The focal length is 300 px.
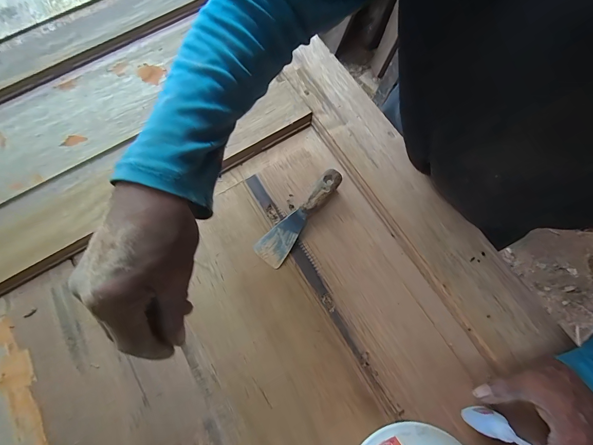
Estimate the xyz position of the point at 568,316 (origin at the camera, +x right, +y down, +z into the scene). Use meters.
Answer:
(1.146, 0.397, 1.245)

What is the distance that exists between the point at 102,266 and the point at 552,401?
17.77 inches

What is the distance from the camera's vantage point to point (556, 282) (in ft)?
4.134

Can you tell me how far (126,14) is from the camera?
548mm

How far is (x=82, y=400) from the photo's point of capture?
1.239ft

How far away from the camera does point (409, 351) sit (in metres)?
0.379

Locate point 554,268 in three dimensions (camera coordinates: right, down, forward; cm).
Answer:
(111.0, 19.7, 126.6)

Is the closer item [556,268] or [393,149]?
[393,149]

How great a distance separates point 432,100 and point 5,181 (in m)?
0.615

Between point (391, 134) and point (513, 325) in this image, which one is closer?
point (513, 325)

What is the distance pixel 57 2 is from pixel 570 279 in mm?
1897

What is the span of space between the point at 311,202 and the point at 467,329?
267 mm

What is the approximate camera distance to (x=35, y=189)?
0.462 meters

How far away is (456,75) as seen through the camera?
24.6 centimetres

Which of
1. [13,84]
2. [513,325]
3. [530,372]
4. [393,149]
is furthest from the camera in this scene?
[13,84]

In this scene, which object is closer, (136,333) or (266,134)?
(136,333)

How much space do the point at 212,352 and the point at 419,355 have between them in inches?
10.35

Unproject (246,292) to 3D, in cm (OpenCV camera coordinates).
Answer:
(-6.8, 9.5, 40.6)

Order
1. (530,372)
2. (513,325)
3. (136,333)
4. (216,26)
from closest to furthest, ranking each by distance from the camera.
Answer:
1. (136,333)
2. (216,26)
3. (530,372)
4. (513,325)

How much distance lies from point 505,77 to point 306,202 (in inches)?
10.46

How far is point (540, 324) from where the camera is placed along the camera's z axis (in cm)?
38.7

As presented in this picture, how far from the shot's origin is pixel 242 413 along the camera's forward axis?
0.369m

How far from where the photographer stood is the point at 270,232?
1.406 ft
